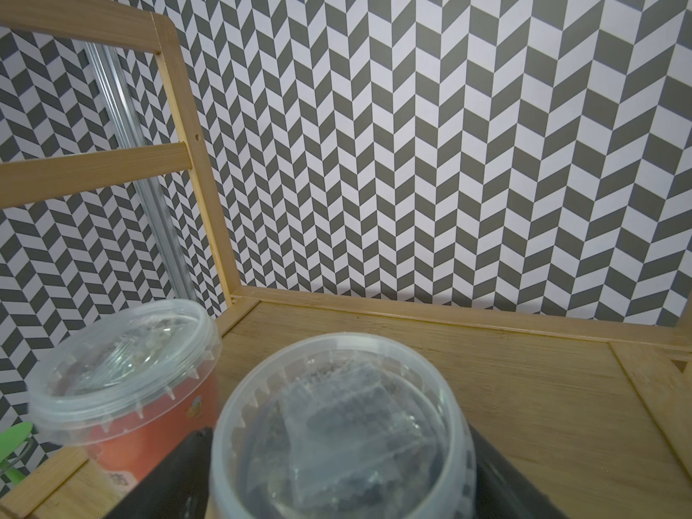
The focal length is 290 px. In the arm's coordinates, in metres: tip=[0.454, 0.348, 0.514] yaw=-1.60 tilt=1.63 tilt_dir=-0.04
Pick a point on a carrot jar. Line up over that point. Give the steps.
Carrot jar: pixel (123, 388)
Spot straight below the gripper: below the image
Error right in the image ≈ -0.065 m
Error up in the image ≈ 0.011 m
Image right, in the arm's axes = (cos(yaw), sin(yaw)) = (cos(-1.60), sin(-1.60)) = (-0.029, -1.000)
Image up, in the arm's axes = (-sin(yaw), cos(yaw)) = (1.000, -0.029)
Move = error right · image right + error up · image up = -0.065 · (-0.029, -1.000) + 0.011 · (1.000, -0.029) = (0.013, 0.065) m
Goal = tip + move = (0.454, 0.348) + (0.013, 0.065) = (0.467, 0.413) m
Length of the move = √(0.013² + 0.065²) = 0.066 m
Already lined up (within 0.02 m)? 0.066 ≥ 0.02, so no
